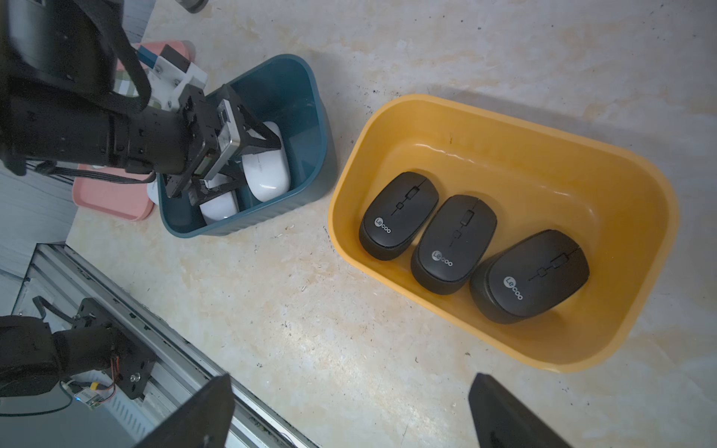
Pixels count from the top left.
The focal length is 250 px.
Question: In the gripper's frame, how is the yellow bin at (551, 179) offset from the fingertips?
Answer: Right by 18.5 cm, then up by 2.5 cm, then forward by 17.2 cm.

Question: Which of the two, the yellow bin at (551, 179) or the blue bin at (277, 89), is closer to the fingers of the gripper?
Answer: The yellow bin.

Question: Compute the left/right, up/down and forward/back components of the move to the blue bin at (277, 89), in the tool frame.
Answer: Left by 10.1 cm, then up by 9.9 cm, then forward by 30.4 cm.

